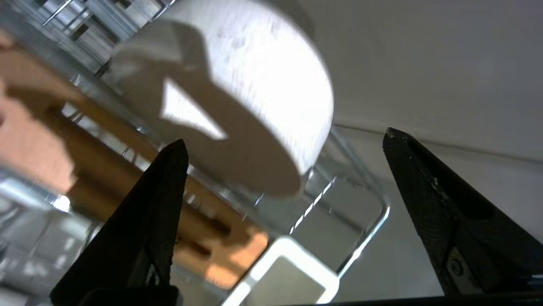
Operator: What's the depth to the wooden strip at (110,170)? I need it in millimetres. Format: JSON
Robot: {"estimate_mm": 139}
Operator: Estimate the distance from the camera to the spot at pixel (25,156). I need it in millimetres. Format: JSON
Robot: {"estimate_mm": 125}
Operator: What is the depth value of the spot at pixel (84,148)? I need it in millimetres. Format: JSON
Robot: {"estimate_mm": 133}
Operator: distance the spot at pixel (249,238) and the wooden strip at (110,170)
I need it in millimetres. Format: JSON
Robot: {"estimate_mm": 87}
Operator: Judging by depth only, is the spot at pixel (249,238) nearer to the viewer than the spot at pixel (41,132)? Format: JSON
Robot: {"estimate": false}
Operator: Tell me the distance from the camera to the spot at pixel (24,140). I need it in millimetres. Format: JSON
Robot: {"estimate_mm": 124}
